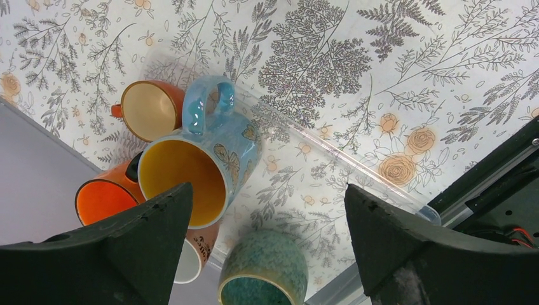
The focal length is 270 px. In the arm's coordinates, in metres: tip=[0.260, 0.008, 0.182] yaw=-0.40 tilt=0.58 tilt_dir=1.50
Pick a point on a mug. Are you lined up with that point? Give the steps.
Mug: pixel (225, 162)
Where the gripper would land: (300, 124)
Gap right in the image ≈ -0.050 m
Gap up in the image ≈ -0.011 m
Image right, in the arm's axes = (cos(yaw), sin(yaw)) = (cos(-0.40), sin(-0.40)) = (0.921, -0.389)
Image up, in the arm's axes = (-sin(yaw), cos(yaw)) = (0.389, 0.921)
Move = gap right · image right + gap up · image up = -0.050 · (0.921, -0.389) + (-0.011) · (0.389, 0.921) = (-0.050, 0.009) m
New position = tip + move = (0.260, 0.008) + (-0.050, 0.009) = (0.210, 0.017) m
Distance to move = √((-0.050)² + 0.009²) = 0.051 m
Lined up (within 0.02 m)? 0.051 ≥ 0.02, so no
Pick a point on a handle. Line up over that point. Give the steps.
Handle: pixel (197, 93)
Where the gripper would land: (300, 124)
Gap right in the image ≈ -0.075 m
Gap up in the image ≈ 0.042 m
Image right, in the arm's axes = (cos(yaw), sin(yaw)) = (cos(-0.40), sin(-0.40)) = (0.921, -0.389)
Image up, in the arm's axes = (-sin(yaw), cos(yaw)) = (0.389, 0.921)
Move = gap right · image right + gap up · image up = -0.075 · (0.921, -0.389) + 0.042 · (0.389, 0.921) = (-0.053, 0.068) m
New position = tip + move = (0.260, 0.008) + (-0.053, 0.068) = (0.207, 0.076) m
Distance to move = √((-0.053)² + 0.068²) = 0.086 m
Lined up to begin with (within 0.02 m)? 0.086 ≥ 0.02, so no
